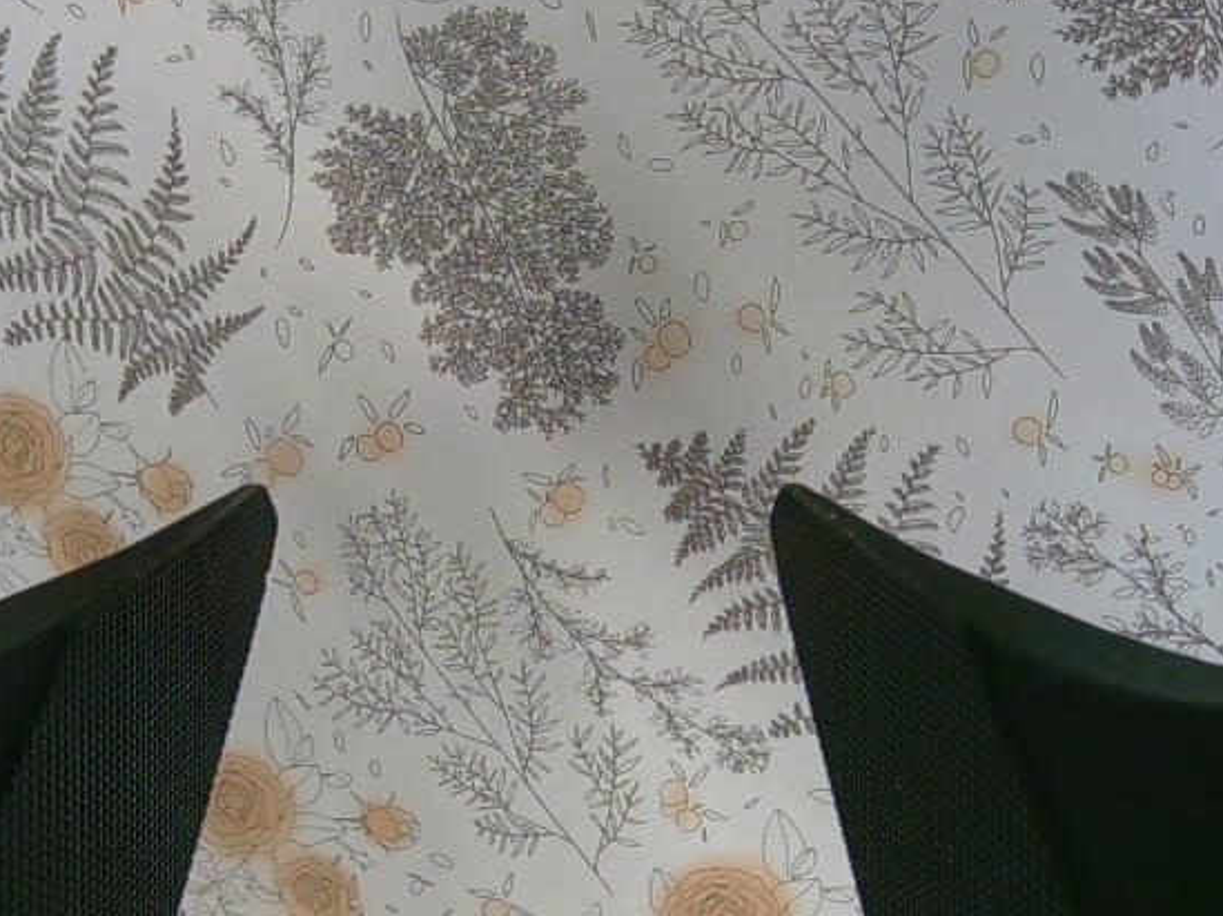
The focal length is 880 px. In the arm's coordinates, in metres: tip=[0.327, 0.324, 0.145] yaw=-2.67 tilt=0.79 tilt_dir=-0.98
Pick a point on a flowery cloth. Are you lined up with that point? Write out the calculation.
Flowery cloth: pixel (524, 203)
Spot straight below the gripper: (575, 416)
Error right in the picture ≈ -0.015 m
Error up in the picture ≈ 0.065 m
Picture right, in the arm's axes = (cos(yaw), sin(yaw)) = (cos(-2.67), sin(-2.67)) = (-0.891, -0.454)
Picture up, in the arm's axes = (-sin(yaw), cos(yaw)) = (0.454, -0.891)
Move = error right * picture right + error up * picture up = -0.015 * (-0.891, -0.454) + 0.065 * (0.454, -0.891) = (0.043, -0.051) m
Goal = tip + move = (0.327, 0.324) + (0.043, -0.051) = (0.370, 0.273) m
Distance to move = sqrt(0.043^2 + (-0.051)^2) = 0.067 m
Lined up (within 0.02 m)? 0.067 >= 0.02, so no
